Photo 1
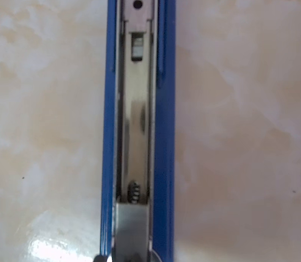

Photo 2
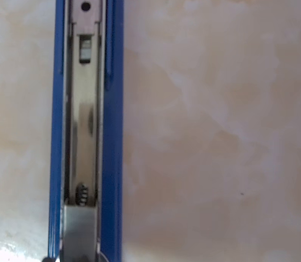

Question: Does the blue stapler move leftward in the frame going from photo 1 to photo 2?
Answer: yes

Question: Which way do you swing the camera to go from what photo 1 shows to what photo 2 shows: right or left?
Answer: right

